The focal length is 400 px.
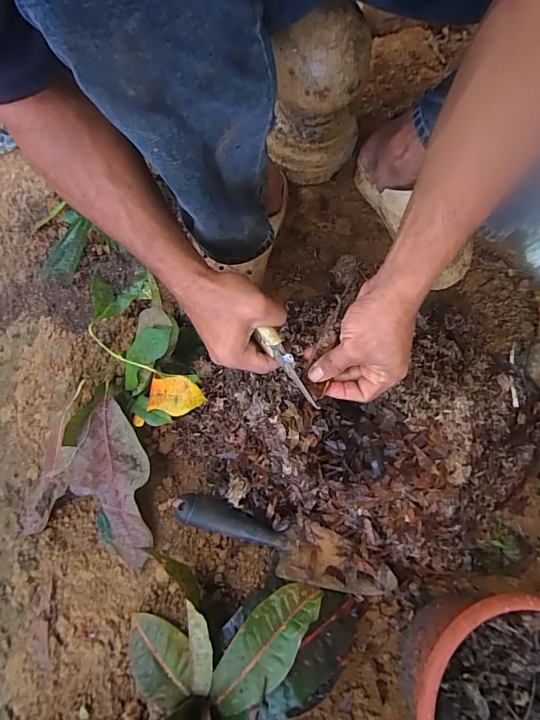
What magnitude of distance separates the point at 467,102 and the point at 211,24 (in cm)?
17.4

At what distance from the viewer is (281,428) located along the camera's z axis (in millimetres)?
443

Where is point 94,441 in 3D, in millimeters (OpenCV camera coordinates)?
(-210, 97, 475)

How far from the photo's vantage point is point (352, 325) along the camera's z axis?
1.151ft

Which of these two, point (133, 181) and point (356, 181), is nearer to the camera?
point (133, 181)

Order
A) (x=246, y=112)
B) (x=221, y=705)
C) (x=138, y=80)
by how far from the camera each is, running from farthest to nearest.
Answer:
1. (x=221, y=705)
2. (x=246, y=112)
3. (x=138, y=80)

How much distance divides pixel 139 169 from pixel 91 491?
36.1cm

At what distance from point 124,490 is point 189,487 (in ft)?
0.250

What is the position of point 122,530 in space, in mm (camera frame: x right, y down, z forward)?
(-178, 205, 479)

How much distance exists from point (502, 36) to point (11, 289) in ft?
2.265

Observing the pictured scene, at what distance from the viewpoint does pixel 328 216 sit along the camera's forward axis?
590mm

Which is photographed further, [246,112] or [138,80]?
[246,112]

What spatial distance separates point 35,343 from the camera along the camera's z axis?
1.924 ft

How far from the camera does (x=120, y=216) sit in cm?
34.8

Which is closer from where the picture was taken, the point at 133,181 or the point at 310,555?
the point at 133,181

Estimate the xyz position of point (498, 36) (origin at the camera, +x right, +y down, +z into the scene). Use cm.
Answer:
(14.4, -20.5, 25.1)

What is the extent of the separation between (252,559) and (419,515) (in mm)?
199

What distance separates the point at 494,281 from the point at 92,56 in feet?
1.783

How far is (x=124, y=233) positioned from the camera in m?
0.354

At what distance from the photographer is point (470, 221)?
0.298 m

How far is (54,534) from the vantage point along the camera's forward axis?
0.509 meters

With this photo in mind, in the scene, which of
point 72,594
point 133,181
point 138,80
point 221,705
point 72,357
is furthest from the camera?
point 72,357

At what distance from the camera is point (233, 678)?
0.405 m
